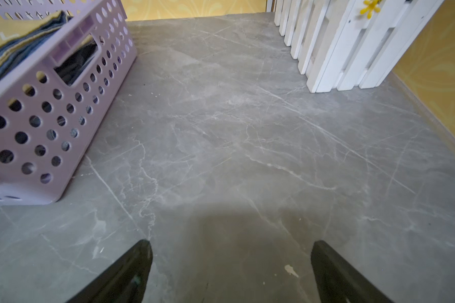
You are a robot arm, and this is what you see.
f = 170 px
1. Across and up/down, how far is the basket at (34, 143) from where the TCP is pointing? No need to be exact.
Left: 143 millimetres; up: 37 millimetres.
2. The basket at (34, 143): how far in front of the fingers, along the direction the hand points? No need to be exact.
51 millimetres.
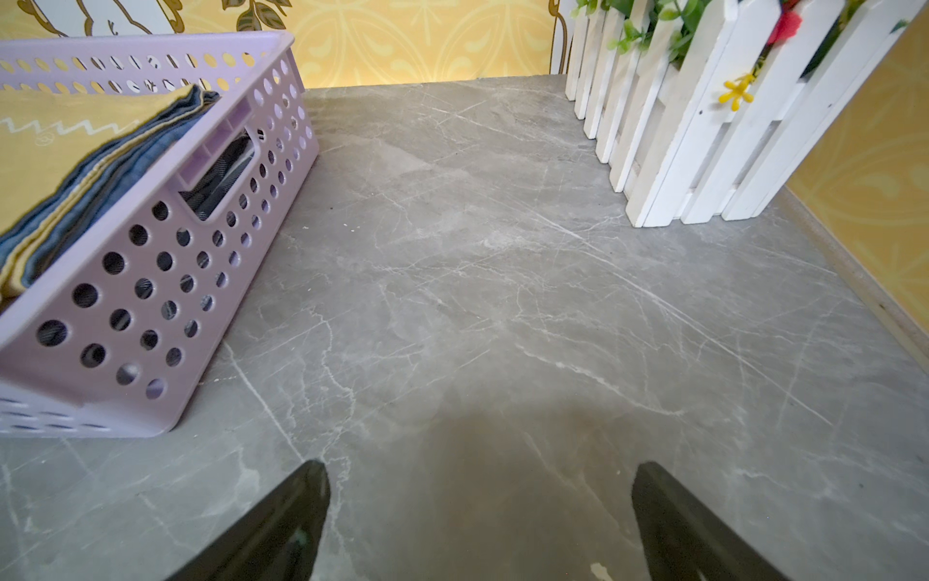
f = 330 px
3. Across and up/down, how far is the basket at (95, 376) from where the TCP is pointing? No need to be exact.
Left: 137 millimetres; up: 10 millimetres.
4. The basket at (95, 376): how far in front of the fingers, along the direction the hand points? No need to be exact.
29 millimetres.
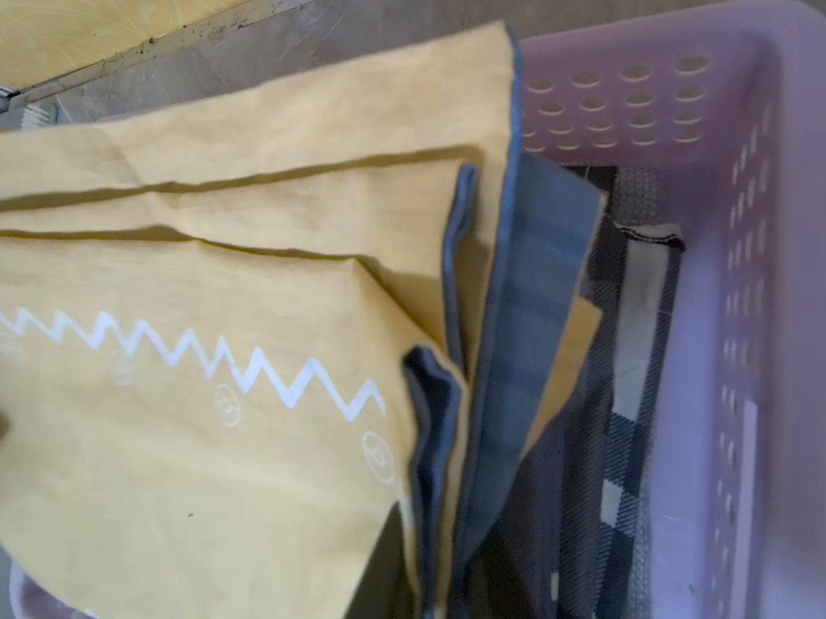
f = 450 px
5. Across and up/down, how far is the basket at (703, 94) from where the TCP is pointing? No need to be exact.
Right: 85 millimetres; up: 72 millimetres.
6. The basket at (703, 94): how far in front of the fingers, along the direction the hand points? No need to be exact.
86 millimetres.
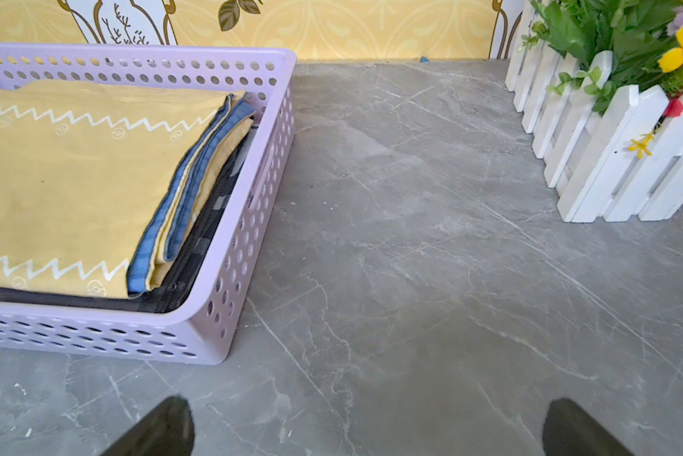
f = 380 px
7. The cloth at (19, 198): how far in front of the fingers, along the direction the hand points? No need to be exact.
184 millimetres.
